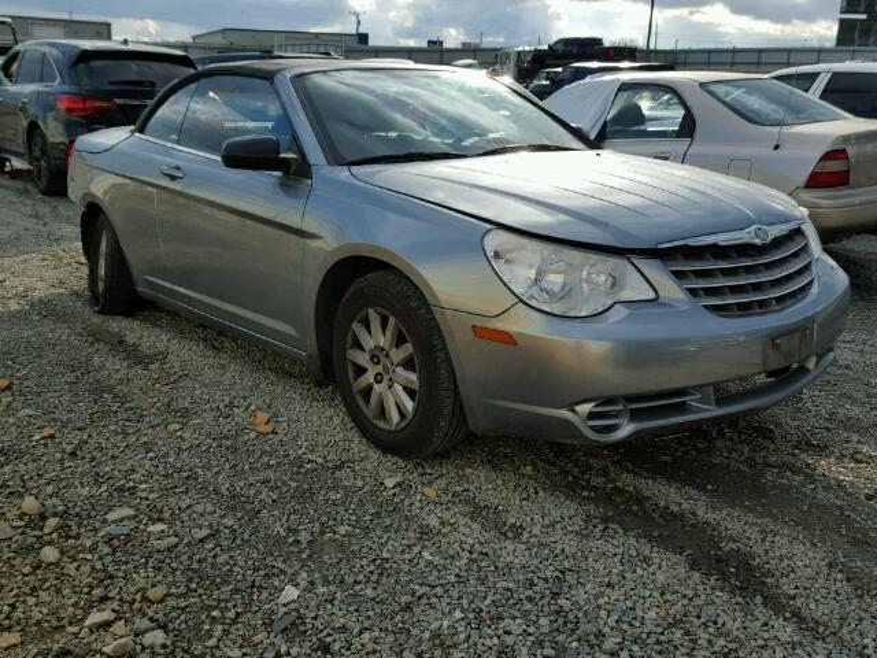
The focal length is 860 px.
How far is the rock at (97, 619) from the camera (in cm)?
244.0
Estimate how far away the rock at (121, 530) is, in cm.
290.8
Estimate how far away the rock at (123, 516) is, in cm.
300.2
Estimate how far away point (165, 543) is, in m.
2.836
